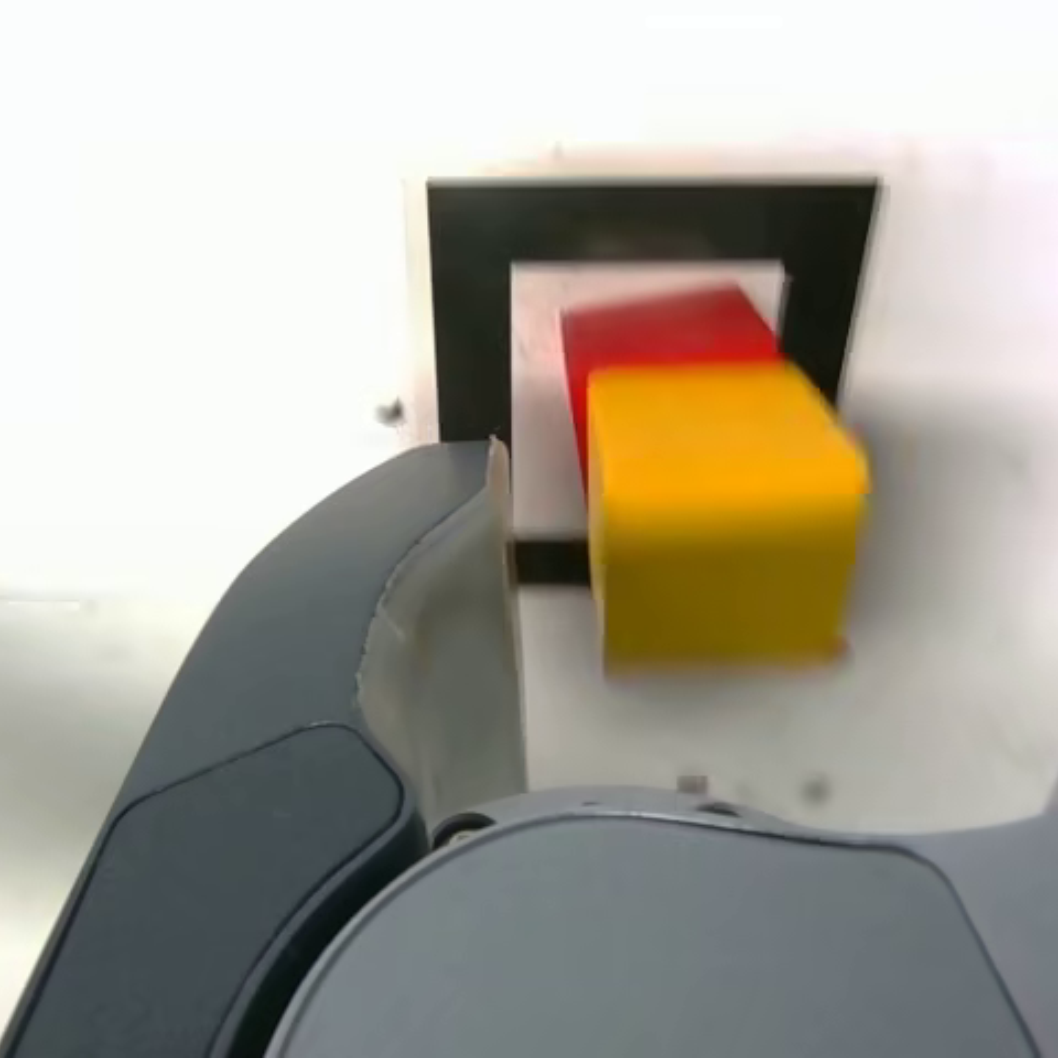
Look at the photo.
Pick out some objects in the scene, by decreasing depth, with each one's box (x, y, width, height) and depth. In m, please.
red cube: [562, 284, 218, 203], 0.182 m
yellow cube: [589, 364, 279, 304], 0.133 m

